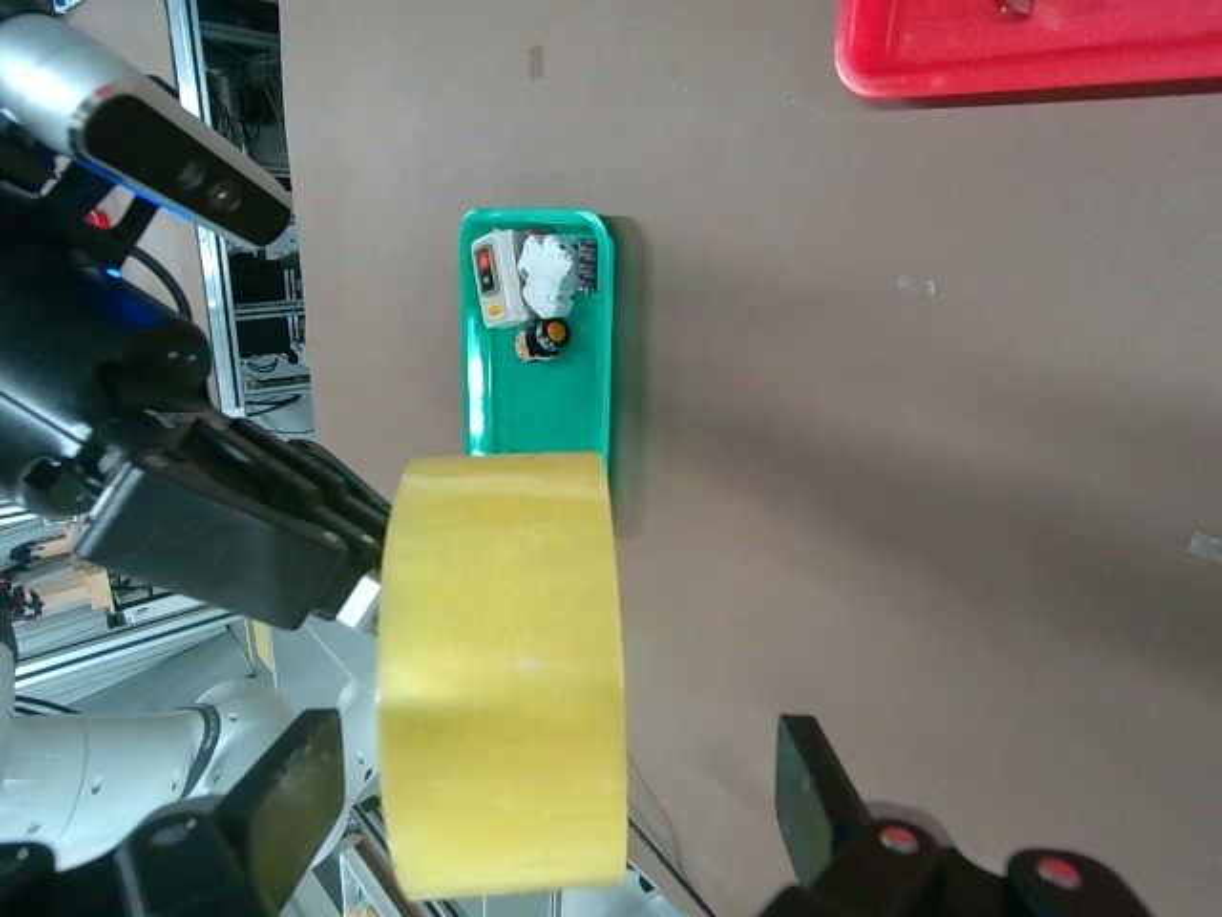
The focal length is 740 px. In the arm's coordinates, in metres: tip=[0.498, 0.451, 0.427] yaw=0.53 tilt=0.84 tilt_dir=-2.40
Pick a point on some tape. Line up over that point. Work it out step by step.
Tape: pixel (508, 669)
Going straight down, the gripper lands at: (567, 730)
Error right in the picture ≈ -0.002 m
Error up in the picture ≈ 0.020 m
Picture right, in the arm's axes = (cos(yaw), sin(yaw)) = (cos(0.53), sin(0.53)) = (0.863, 0.506)
Picture up, in the arm's axes = (-sin(yaw), cos(yaw)) = (-0.506, 0.863)
Move = error right × picture right + error up × picture up = -0.002 × (0.863, 0.506) + 0.020 × (-0.506, 0.863) = (-0.012, 0.016) m
New position = tip + move = (0.498, 0.451) + (-0.012, 0.016) = (0.486, 0.467) m
Length of the move = √((-0.012)² + 0.016²) = 0.02000 m
Already lined up (within 0.02 m)? 0.02000 ≥ 0.02, so no
